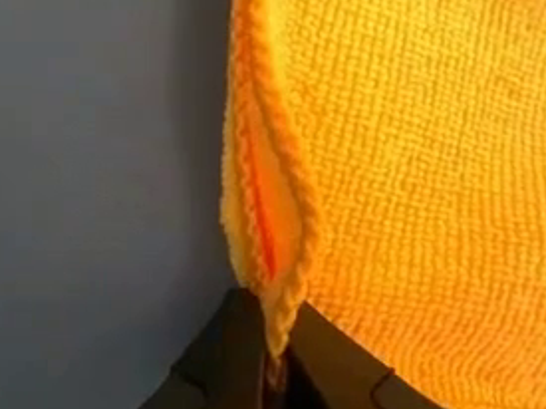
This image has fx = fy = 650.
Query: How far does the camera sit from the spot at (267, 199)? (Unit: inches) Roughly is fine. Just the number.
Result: 4
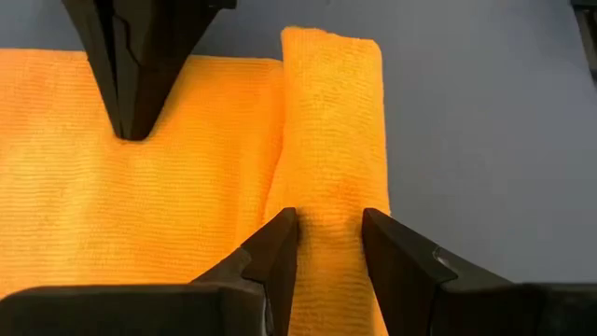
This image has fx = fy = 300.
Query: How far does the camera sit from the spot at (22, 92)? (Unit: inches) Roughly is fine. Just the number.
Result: 5
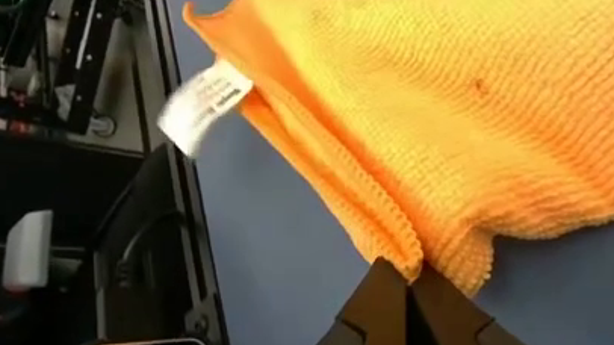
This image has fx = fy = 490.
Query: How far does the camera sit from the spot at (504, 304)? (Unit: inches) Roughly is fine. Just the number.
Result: 4
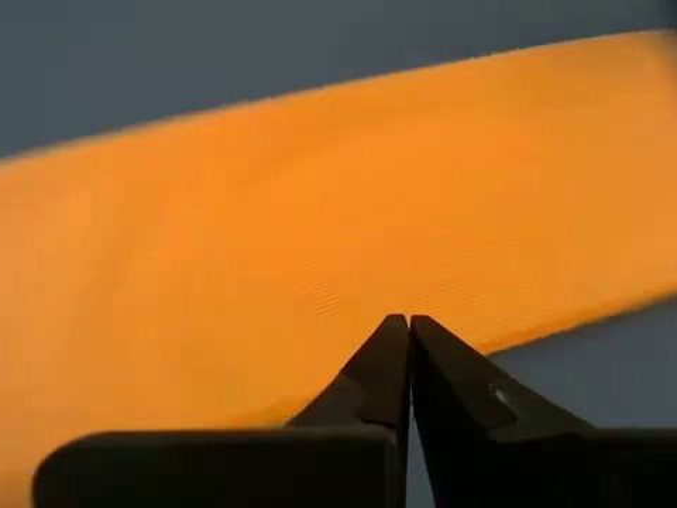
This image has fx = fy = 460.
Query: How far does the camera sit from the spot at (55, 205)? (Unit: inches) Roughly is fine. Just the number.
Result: 8
